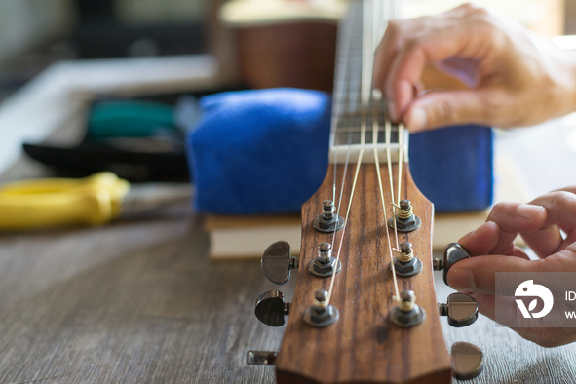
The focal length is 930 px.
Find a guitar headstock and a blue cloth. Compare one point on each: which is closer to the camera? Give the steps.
Guitar headstock: at (364, 294), depth ≈ 41.6 cm
Blue cloth: at (296, 149), depth ≈ 63.7 cm
Depths: 41.6 < 63.7
Answer: guitar headstock
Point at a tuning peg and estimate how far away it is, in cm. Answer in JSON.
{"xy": [278, 262], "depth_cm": 44.3}
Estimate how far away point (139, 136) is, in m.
0.906
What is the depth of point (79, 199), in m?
0.715
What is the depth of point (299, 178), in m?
0.643
